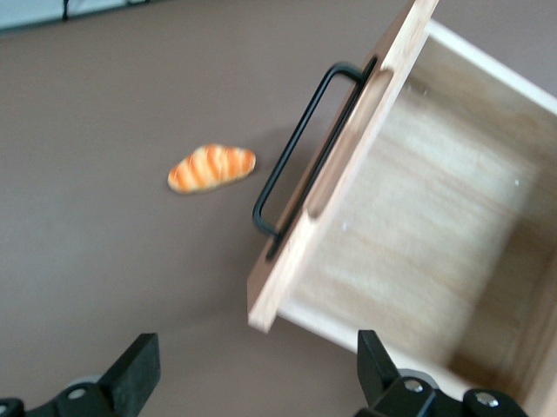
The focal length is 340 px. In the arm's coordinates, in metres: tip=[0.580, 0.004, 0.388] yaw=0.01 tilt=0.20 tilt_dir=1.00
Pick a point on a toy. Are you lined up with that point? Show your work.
Toy: pixel (211, 168)
Where the gripper would land: (246, 246)
Error right in the image: about -0.052 m
Error up in the image: about 0.122 m
Image right, in the arm's axes = (cos(yaw), sin(yaw)) = (cos(0.01), sin(0.01)) = (1.000, 0.010)
Image up, in the arm's axes = (-sin(yaw), cos(yaw)) = (-0.010, 1.000)
Move = error right * image right + error up * image up = -0.052 * (1.000, 0.010) + 0.122 * (-0.010, 1.000) = (-0.053, 0.121) m
Target = tip + move = (0.580, 0.004) + (-0.053, 0.121) = (0.527, 0.125) m
Distance to move = sqrt((-0.053)^2 + 0.121^2) = 0.132 m
Lined up (within 0.02 m)? 0.132 >= 0.02, so no
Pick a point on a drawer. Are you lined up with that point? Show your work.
Drawer: pixel (435, 217)
Where the gripper would land: (246, 246)
Error right in the image: about 0.202 m
Error up in the image: about 0.046 m
Image right, in the arm's axes = (cos(yaw), sin(yaw)) = (cos(0.01), sin(0.01)) = (1.000, 0.010)
Image up, in the arm's axes = (-sin(yaw), cos(yaw)) = (-0.010, 1.000)
Move = error right * image right + error up * image up = 0.202 * (1.000, 0.010) + 0.046 * (-0.010, 1.000) = (0.202, 0.048) m
Target = tip + move = (0.580, 0.004) + (0.202, 0.048) = (0.782, 0.052) m
Distance to move = sqrt(0.202^2 + 0.048^2) = 0.208 m
Lined up (within 0.02 m)? 0.208 >= 0.02, so no
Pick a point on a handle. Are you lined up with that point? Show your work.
Handle: pixel (300, 128)
Where the gripper would land: (246, 246)
Error right in the image: about 0.044 m
Error up in the image: about 0.126 m
Image right, in the arm's axes = (cos(yaw), sin(yaw)) = (cos(0.01), sin(0.01)) = (1.000, 0.010)
Image up, in the arm's axes = (-sin(yaw), cos(yaw)) = (-0.010, 1.000)
Move = error right * image right + error up * image up = 0.044 * (1.000, 0.010) + 0.126 * (-0.010, 1.000) = (0.043, 0.126) m
Target = tip + move = (0.580, 0.004) + (0.043, 0.126) = (0.623, 0.130) m
Distance to move = sqrt(0.043^2 + 0.126^2) = 0.133 m
Lined up (within 0.02 m)? 0.133 >= 0.02, so no
